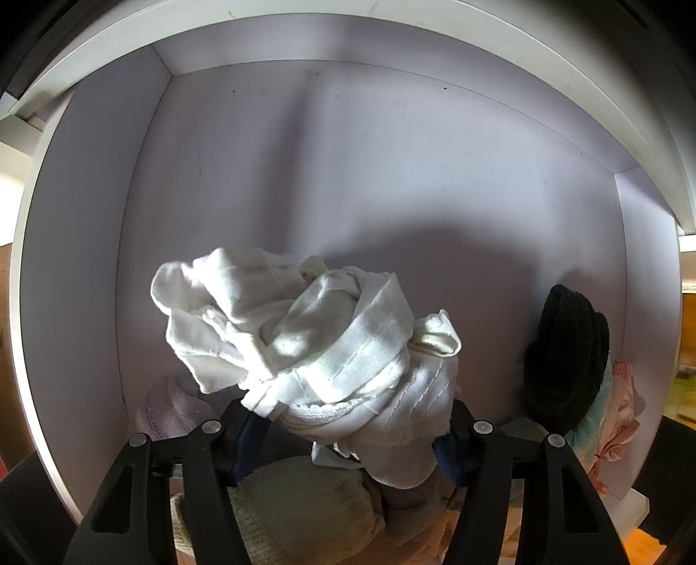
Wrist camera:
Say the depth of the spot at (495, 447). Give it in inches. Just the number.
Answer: 2.5
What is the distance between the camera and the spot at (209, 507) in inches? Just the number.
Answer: 1.7
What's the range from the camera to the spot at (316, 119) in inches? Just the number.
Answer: 7.7
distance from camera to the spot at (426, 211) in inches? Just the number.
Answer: 8.2
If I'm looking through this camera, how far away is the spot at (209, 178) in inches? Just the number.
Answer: 7.3
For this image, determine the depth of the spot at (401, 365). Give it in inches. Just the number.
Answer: 3.1
